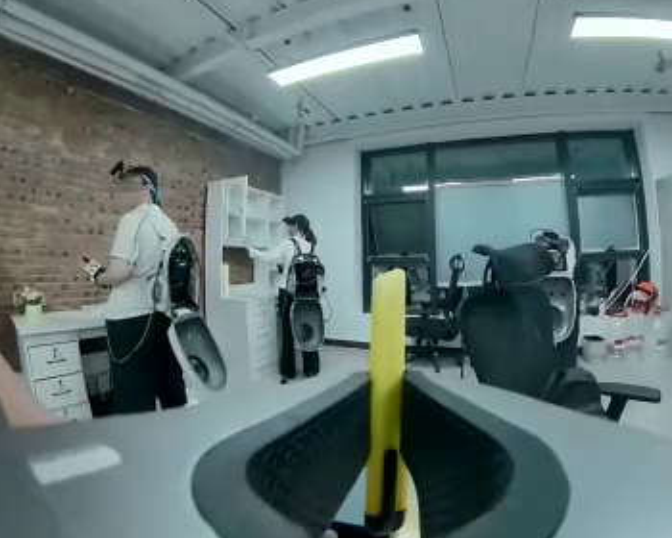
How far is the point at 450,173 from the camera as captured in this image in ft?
10.636

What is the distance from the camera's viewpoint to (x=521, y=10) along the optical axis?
127.2 centimetres

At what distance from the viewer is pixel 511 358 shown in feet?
2.570

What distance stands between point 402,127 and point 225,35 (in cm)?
209.4

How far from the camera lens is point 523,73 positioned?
1.998 meters

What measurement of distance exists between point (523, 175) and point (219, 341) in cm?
381.1

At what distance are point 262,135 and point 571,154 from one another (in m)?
3.653

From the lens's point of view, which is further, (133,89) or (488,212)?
(488,212)

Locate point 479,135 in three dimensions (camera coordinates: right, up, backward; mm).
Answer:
(1705, 1606, -2966)

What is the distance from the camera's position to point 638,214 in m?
2.148

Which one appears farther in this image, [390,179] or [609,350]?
[390,179]

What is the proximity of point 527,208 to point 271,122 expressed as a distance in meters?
3.411

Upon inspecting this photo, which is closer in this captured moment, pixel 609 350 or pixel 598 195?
pixel 609 350

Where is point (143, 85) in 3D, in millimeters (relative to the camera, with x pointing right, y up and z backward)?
(-1622, 1395, -1897)

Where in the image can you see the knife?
[384, 379]

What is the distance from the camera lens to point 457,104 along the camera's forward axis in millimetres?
2722

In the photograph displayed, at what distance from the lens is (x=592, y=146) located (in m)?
2.399

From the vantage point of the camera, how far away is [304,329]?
264.5cm
